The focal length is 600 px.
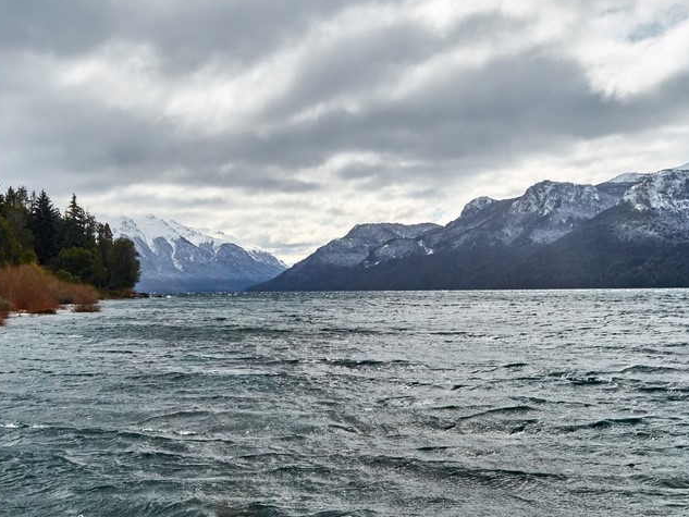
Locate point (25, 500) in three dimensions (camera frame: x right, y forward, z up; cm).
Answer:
(-415, 728, -315)

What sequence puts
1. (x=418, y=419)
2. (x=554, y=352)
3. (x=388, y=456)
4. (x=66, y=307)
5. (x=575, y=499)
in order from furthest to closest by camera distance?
(x=66, y=307)
(x=554, y=352)
(x=418, y=419)
(x=388, y=456)
(x=575, y=499)

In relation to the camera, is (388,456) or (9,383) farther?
(9,383)

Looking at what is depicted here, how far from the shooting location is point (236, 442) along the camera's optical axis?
10.9m

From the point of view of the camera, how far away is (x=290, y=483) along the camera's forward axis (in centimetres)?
854

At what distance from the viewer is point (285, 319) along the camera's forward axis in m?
58.3

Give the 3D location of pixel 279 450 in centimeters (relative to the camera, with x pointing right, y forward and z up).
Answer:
(-119, 1049, -344)

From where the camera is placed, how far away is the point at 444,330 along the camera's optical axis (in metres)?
42.2

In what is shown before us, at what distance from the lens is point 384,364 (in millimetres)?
23518

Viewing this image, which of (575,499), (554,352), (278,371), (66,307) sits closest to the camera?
(575,499)

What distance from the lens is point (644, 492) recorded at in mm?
8765

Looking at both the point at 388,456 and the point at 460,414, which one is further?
the point at 460,414

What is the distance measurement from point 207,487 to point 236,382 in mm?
10177

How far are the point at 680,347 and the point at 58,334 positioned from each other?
33489 mm

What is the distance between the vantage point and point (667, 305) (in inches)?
3166

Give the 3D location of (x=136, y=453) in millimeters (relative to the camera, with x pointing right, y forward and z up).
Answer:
(-3591, 9859, -3364)

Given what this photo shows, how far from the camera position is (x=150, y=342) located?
31.9 meters

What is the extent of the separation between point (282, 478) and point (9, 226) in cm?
7063

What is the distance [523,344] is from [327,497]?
25137 millimetres

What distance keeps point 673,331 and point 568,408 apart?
28682 millimetres

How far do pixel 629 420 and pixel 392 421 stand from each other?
515 centimetres

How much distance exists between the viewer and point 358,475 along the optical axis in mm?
9140

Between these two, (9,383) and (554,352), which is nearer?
(9,383)
